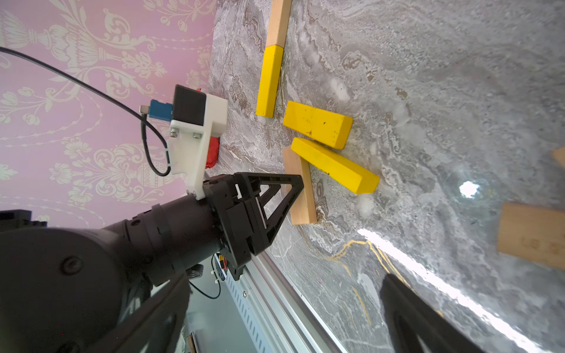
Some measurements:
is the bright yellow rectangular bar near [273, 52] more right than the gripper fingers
No
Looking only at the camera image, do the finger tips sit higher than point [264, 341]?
Yes
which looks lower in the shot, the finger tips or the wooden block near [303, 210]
The finger tips
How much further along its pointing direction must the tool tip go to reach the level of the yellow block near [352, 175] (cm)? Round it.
8cm
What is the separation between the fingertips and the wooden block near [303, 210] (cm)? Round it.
14cm
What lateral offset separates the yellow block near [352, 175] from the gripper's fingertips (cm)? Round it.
5cm to the right
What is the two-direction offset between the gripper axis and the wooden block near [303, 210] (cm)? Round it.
2cm to the right; 5cm down
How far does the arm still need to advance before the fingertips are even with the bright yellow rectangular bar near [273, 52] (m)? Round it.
0.25m
